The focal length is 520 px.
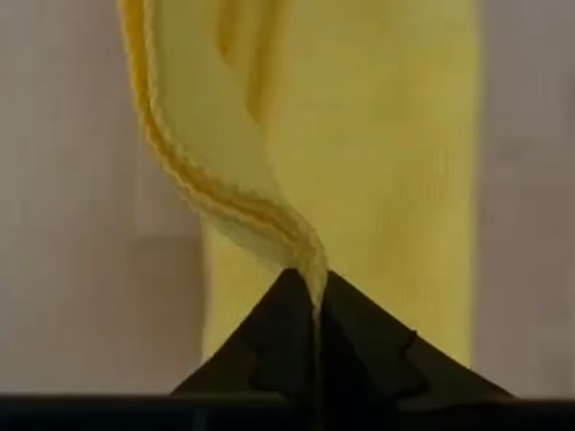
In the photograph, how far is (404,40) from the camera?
208 millimetres

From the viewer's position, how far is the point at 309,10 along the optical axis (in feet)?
0.64

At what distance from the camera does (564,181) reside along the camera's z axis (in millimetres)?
231

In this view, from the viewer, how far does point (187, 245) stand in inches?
7.03

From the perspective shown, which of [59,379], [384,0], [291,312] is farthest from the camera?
[384,0]

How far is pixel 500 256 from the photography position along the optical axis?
0.22 m

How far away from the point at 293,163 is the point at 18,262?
0.10 m

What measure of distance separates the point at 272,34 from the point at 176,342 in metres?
0.12

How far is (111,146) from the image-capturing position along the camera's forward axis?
0.567 feet

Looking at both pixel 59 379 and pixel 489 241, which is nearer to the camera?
pixel 59 379

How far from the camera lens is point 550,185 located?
0.748 ft

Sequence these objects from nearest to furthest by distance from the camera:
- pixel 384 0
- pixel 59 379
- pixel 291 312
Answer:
pixel 291 312 → pixel 59 379 → pixel 384 0

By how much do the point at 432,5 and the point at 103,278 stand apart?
6.58 inches

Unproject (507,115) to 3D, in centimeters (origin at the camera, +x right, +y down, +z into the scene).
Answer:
(9.3, -4.3, 22.3)

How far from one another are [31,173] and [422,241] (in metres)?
0.14

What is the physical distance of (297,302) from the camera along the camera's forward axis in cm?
8.8

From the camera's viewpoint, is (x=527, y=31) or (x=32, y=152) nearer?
(x=32, y=152)

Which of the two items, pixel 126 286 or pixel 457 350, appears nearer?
pixel 126 286

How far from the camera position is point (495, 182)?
0.719 feet

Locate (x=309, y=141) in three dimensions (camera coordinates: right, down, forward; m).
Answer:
(0.008, -0.028, 0.192)

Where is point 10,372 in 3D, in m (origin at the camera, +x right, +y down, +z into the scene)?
(-0.087, 0.049, 0.159)

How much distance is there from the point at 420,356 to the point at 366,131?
141 mm

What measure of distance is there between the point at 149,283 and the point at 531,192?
163 millimetres
